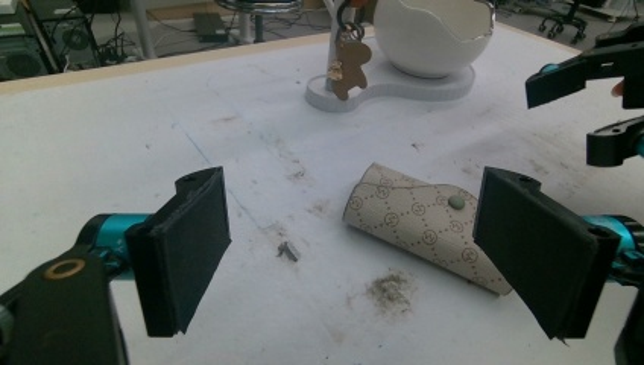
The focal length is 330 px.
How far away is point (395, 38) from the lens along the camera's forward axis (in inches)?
14.22

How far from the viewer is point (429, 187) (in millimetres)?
215

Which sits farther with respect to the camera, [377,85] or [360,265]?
[377,85]

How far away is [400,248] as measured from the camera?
0.218 m

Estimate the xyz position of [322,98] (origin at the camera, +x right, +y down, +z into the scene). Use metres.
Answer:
(0.000, -0.085, 0.332)

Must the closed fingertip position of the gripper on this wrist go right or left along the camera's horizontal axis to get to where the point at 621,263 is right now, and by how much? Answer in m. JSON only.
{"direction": "right", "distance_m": 0.056}

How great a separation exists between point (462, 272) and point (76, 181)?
265 millimetres

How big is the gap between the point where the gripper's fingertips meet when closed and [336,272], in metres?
0.098

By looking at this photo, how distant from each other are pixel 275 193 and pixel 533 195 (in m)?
0.183

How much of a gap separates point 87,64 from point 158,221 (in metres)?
1.651

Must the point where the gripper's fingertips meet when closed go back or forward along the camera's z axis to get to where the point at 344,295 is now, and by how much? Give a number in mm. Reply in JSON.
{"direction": "forward", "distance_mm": 75}

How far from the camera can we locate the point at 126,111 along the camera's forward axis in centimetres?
30.0

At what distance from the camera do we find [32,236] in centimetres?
19.5

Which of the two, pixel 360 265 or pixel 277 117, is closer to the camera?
pixel 360 265

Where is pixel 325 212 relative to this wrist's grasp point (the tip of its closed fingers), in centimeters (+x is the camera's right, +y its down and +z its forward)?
(-0.7, 1.4, 12.2)

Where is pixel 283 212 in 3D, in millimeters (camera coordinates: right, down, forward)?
(-27, 21, 231)

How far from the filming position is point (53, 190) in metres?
0.222

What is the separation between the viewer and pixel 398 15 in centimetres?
34.4

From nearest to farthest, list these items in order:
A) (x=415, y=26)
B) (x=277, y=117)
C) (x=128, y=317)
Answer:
1. (x=128, y=317)
2. (x=277, y=117)
3. (x=415, y=26)

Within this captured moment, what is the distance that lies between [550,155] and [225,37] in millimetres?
2086

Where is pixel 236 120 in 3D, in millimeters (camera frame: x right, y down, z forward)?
(-80, -58, 308)

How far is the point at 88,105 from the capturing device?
0.992 ft

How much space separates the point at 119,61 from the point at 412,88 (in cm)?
177.1

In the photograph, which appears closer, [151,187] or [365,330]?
[365,330]

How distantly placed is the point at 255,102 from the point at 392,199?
194 mm

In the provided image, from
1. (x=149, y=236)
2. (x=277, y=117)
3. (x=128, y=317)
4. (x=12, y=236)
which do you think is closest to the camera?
(x=149, y=236)

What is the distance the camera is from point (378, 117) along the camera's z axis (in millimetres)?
339
